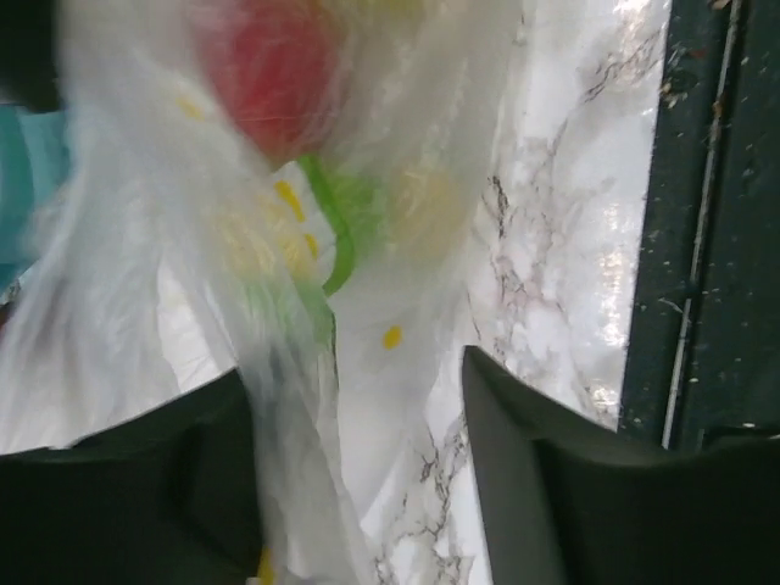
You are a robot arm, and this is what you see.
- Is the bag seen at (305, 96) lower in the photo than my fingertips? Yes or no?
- No.
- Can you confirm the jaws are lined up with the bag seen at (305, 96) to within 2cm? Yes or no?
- No.
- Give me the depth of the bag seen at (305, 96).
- 23.3cm.
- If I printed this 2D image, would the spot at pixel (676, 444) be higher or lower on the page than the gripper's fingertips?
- Lower.
